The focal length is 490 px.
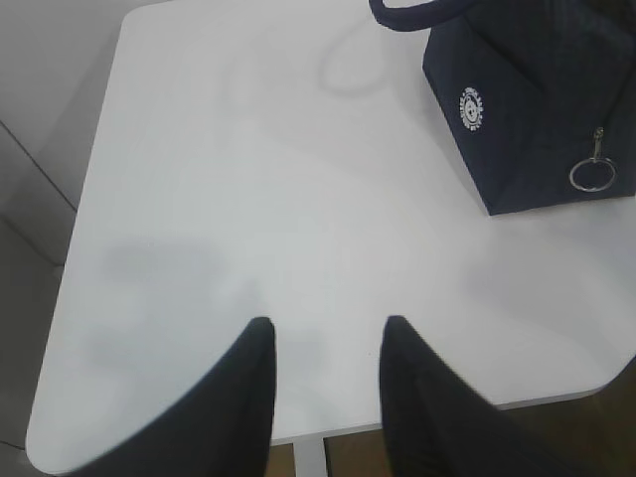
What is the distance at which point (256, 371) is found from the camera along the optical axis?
9.3cm

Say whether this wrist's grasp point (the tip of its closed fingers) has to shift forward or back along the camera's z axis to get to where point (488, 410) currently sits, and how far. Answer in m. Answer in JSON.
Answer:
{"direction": "back", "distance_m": 0.040}

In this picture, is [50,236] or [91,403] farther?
[50,236]

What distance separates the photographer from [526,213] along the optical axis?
38.8 centimetres

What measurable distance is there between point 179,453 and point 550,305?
33.0 cm

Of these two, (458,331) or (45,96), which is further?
(45,96)

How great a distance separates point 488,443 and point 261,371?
0.150 ft

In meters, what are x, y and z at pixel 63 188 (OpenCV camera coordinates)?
(-0.406, -0.054, 0.786)

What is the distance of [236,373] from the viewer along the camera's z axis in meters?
0.091

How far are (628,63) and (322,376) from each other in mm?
263

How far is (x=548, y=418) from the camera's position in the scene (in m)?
0.315

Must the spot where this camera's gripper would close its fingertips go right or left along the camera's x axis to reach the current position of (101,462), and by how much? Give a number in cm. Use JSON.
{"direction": "left", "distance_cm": 3.1}

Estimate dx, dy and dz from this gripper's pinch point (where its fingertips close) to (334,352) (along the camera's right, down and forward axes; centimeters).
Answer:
(0.9, 5.5, 22.1)

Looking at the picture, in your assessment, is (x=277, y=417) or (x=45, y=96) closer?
(x=277, y=417)

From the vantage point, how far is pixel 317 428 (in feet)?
1.031

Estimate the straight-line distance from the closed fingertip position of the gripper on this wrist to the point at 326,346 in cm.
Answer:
23.1

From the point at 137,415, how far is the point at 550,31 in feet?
1.149

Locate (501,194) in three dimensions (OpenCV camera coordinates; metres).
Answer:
(0.136, -0.021, 0.365)

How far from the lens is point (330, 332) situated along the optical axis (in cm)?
35.0

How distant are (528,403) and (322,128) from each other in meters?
0.288

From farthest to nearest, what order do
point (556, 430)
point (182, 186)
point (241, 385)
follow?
1. point (182, 186)
2. point (556, 430)
3. point (241, 385)

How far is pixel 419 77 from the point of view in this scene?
0.492 meters

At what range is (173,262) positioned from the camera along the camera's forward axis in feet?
1.316

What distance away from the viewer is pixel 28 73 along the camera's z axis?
2.086ft

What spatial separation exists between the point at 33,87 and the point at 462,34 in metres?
0.566

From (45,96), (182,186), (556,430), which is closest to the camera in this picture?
(556,430)

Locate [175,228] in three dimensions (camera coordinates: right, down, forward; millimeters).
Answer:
(-123, 5, 421)
